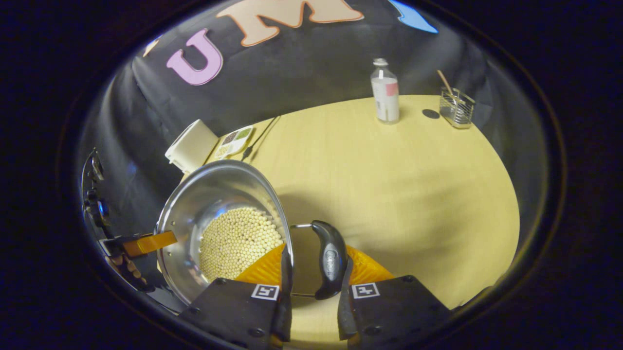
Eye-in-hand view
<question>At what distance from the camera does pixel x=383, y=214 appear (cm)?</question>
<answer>Around 22.9 centimeters.</answer>
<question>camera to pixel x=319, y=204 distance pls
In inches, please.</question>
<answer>Somewhere near 11.1 inches.</answer>
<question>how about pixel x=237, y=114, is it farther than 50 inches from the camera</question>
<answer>no</answer>
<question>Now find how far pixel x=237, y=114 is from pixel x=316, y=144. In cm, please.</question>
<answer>I get 39.7 centimeters.</answer>
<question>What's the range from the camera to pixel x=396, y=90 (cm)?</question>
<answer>About 25.3 centimeters from the camera.</answer>
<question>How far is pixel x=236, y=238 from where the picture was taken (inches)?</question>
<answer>Depth: 8.0 inches.</answer>
